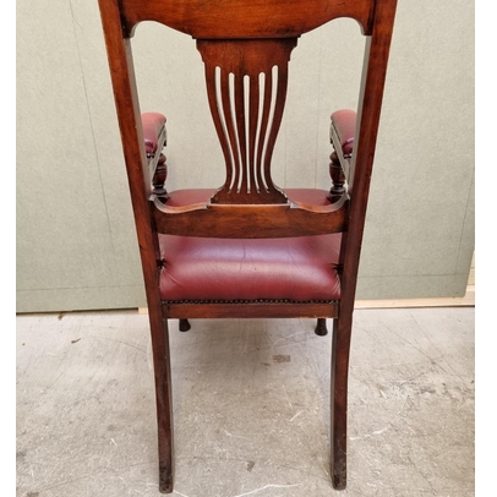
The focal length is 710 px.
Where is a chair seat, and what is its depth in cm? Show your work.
Pixel: (250, 262)
Edge pixels: (163, 262), (337, 263)
Size in pixels = sqrt((337 - 163)^2 + (263 - 262)^2) = 174 px
Real size: about 36.4 cm
Depth = focal length * real size / size in pixels = 710 * 36.4 / 174 = 148.5 cm
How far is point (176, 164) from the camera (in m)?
2.034
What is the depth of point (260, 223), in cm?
139.9
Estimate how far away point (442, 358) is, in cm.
202.0
